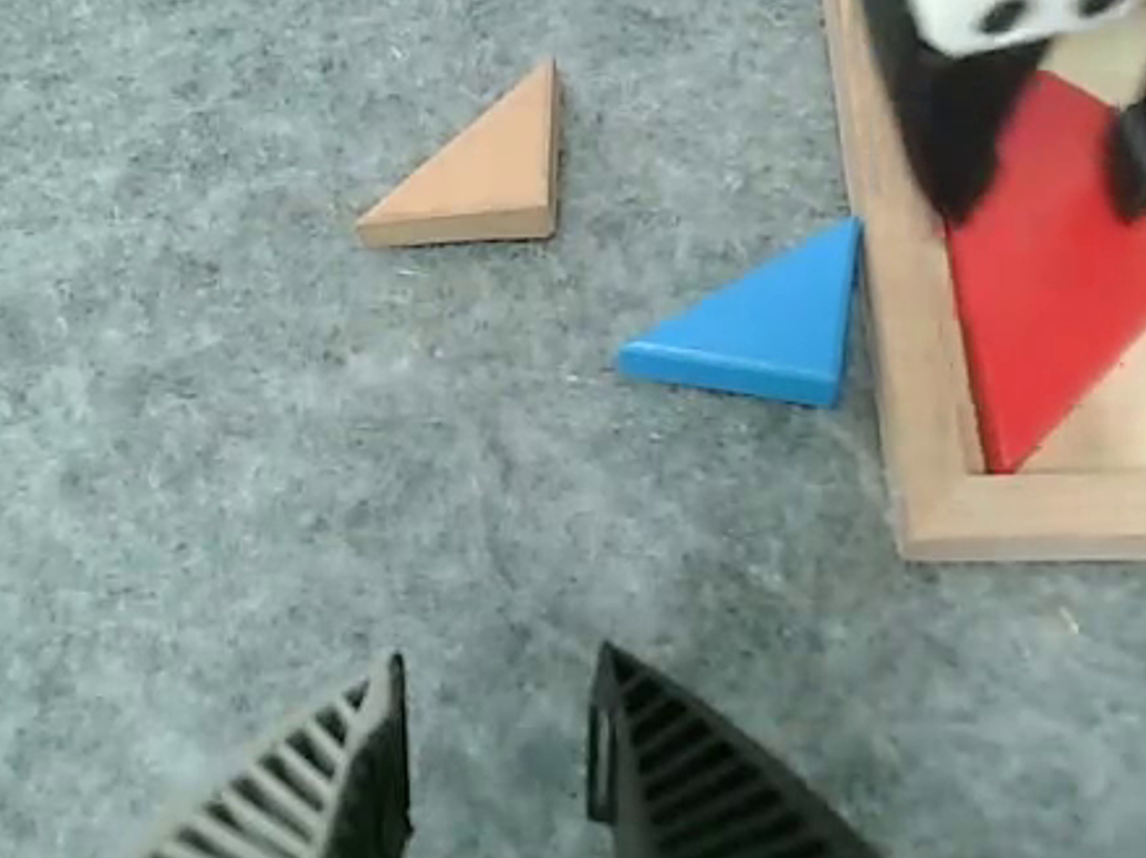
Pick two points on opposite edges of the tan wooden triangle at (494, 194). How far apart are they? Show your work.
Real size ≈ 2.4 cm
Edge pixels: (450, 143), (535, 241)
Apparent size = √((535 - 450)² + (241 - 143)²) = 130 px
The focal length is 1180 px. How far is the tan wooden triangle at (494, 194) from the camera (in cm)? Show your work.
Depth = focal length × real size / apparent size = 1180 × 2.4 / 130 = 21.8 cm
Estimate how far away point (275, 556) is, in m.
0.187
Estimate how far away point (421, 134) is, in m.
0.223
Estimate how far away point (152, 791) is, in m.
0.172
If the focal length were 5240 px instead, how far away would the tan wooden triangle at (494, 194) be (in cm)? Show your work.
Depth = focal length × real size / apparent size = 5240 × 2.4 / 130 = 96.7 cm
